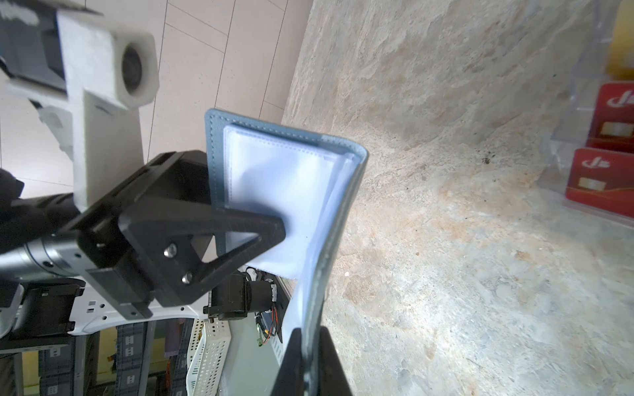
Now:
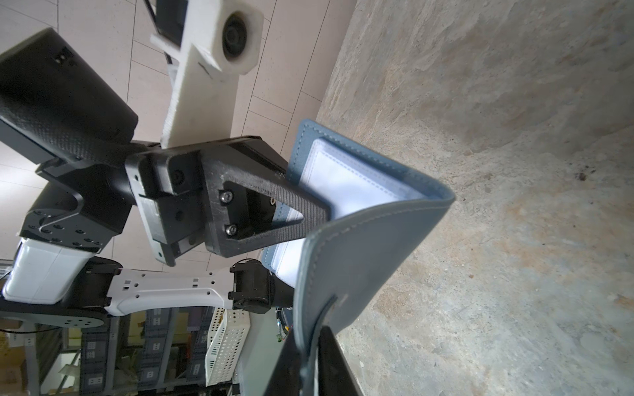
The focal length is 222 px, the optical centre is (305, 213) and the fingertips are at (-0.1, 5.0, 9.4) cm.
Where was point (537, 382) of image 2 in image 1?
[471, 333]
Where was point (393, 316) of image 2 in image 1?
[359, 301]
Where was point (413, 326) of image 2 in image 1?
[376, 306]
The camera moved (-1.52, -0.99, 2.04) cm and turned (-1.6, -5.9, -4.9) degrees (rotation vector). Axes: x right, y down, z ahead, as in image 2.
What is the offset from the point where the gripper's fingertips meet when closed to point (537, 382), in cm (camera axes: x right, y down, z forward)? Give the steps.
In image 1: (471, 333)
Lens distortion: small
With the camera's turn undone = (471, 333) rotated by (1.6, 5.9, 4.9) degrees = (495, 351)
Disparity in x = 495 − 537 = -42 px
Pixels from centre = 495 − 305 = 190 px
Depth = (focal length × move right − pixels from centre × move ahead) / disparity = (222 × (-1.52) − 190 × 2.04) / (-42) = (-337.44 − 387.6) / (-42) = -725.04 / (-42) = 17.3 cm
Right of the camera ≈ 18.2 cm
Down from the camera ≈ 12.3 cm
From the fingertips = (right, down, depth) − fingertips = (18.2, 12.3, 17.3) − (-0.1, 5.0, 9.4) = (18.3, 7.3, 7.9) cm
Between the fingers? no
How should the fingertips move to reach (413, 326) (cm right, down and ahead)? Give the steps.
In image 1: (376, 306)
Lens distortion: small
With the camera's turn undone = (376, 306) rotated by (1.6, 5.9, 4.9) degrees = (393, 309)
Disparity in x = 393 − 413 = -20 px
Pixels from centre = 393 − 305 = 88 px
Depth = (focal length × move right − pixels from centre × move ahead) / disparity = (222 × (-1.52) − 88 × 2.04) / (-20) = (-337.44 − 179.52) / (-20) = -516.96 / (-20) = 25.8 cm
Right of the camera ≈ 12.6 cm
Down from the camera ≈ 12.3 cm
From the fingertips = (right, down, depth) − fingertips = (12.6, 12.3, 25.8) − (-0.1, 5.0, 9.4) = (12.7, 7.3, 16.4) cm
Between the fingers? no
